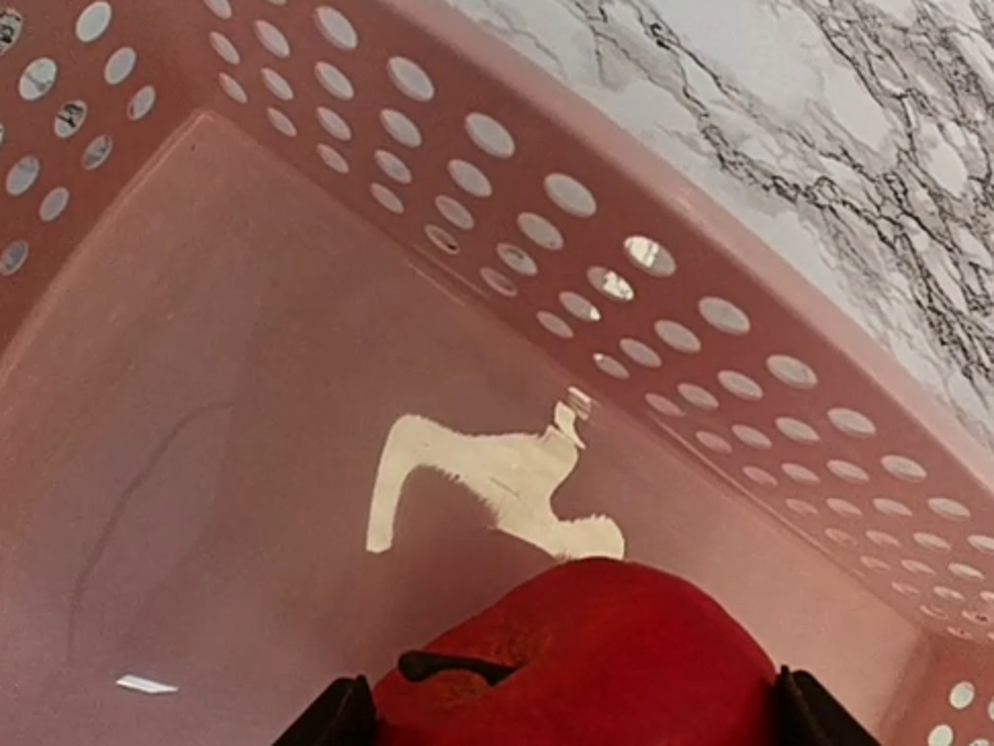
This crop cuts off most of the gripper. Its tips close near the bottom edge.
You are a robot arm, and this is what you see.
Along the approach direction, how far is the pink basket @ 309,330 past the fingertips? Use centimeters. Close to 7.7 centimeters.
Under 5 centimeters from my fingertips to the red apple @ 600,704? yep
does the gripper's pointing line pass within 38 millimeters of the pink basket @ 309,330 nope
